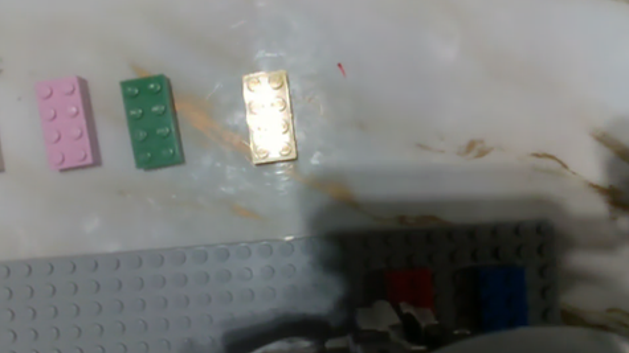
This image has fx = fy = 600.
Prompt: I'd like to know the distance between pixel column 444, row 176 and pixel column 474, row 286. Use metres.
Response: 0.042m.

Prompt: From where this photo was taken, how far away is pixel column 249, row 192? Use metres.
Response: 0.225m.

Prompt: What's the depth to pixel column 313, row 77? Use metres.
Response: 0.225m.

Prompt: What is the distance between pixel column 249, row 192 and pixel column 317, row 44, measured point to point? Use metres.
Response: 0.061m.

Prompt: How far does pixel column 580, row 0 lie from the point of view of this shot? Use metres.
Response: 0.229m.

